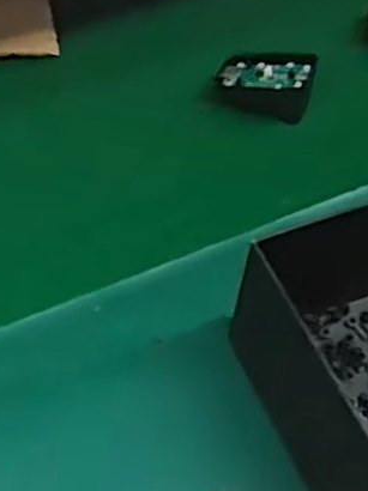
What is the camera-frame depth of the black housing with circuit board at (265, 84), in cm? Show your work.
Opposite edges: (213, 80), (314, 80)
Physical size across the view ≈ 7.4 cm
Size in the image = 314 - 213 = 101 px
Focal length ≈ 820 px
Distance from the camera = focal length * physical size / size in the image = 820 * 7.4 / 101 = 60.1 cm
